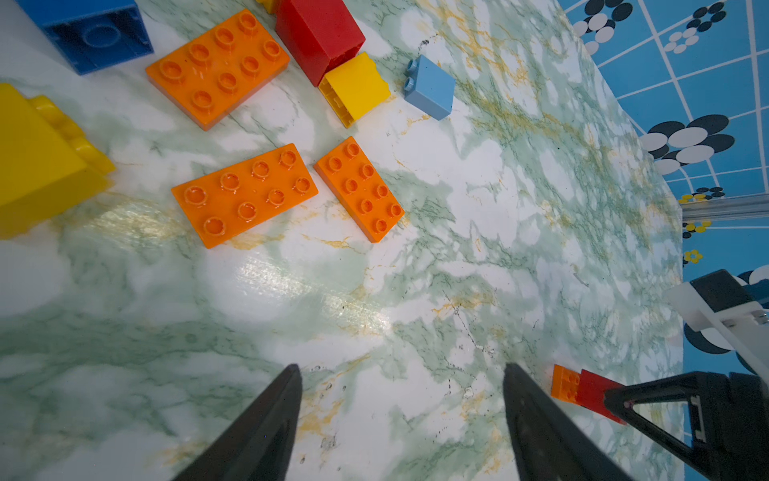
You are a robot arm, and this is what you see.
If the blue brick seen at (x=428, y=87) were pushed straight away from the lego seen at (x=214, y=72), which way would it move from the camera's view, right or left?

right

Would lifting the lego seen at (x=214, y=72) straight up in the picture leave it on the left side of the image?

yes

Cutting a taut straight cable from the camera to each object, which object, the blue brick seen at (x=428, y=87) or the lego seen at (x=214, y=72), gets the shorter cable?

the lego

